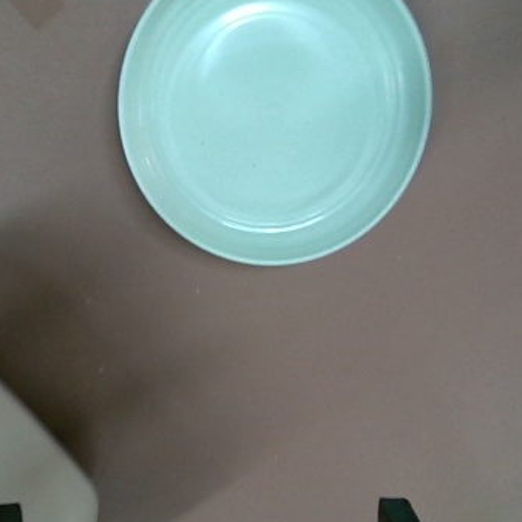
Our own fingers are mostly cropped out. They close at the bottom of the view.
| hand lateral shift for the mint-green plate at (x=274, y=96) | 3.0 centimetres to the right |
| estimated depth of the mint-green plate at (x=274, y=96) | 38.9 centimetres |
